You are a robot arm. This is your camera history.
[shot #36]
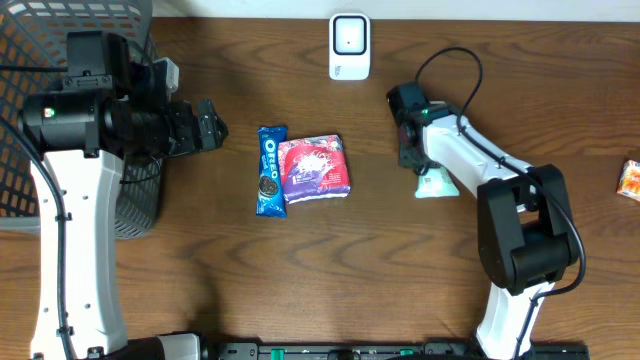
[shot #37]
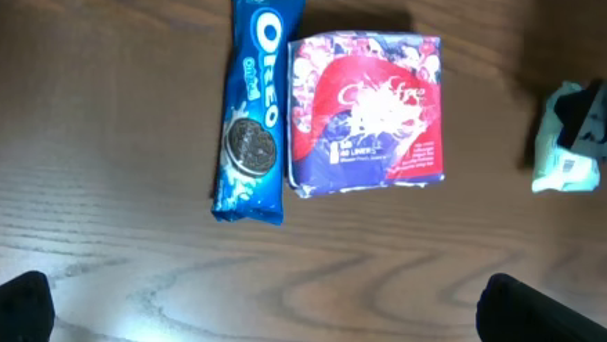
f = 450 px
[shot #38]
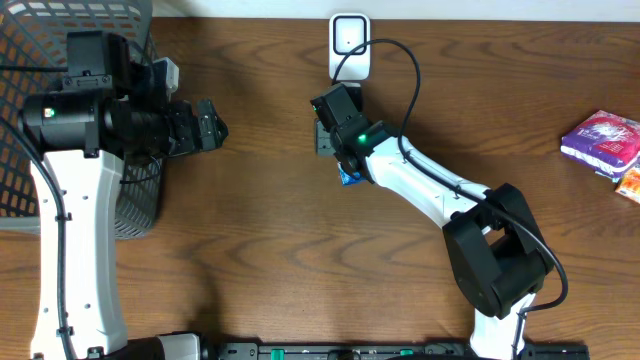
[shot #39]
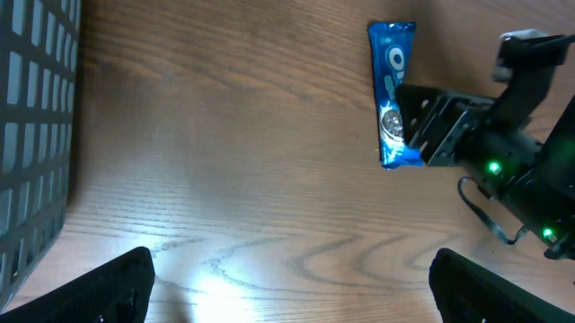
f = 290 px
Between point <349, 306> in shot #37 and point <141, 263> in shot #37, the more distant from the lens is point <349, 306> in shot #37.
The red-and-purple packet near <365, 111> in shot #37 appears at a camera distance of 13.4 in.
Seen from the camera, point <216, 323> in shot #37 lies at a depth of 15.1 in.
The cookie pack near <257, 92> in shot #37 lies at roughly 13.1 in from the camera.
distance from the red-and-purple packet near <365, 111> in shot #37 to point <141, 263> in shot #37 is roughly 8.3 in
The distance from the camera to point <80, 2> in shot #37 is 11.8 in.
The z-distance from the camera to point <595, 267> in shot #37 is 22.7 in.
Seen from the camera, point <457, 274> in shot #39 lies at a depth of 3.2 in.
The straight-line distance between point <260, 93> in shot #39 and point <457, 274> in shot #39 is 12.3 in.
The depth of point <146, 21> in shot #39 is 12.2 in.
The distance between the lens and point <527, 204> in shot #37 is 20.2 in.
